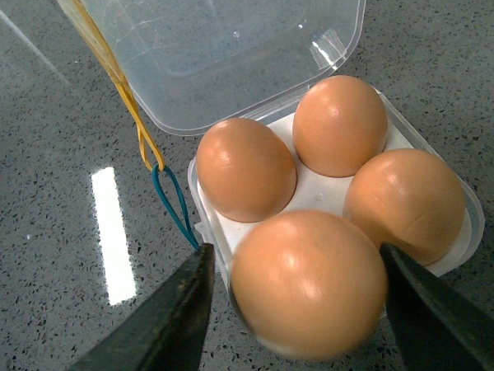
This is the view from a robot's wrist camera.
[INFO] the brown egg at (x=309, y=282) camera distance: 0.076 m
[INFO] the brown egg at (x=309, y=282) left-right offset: right 0.003 m
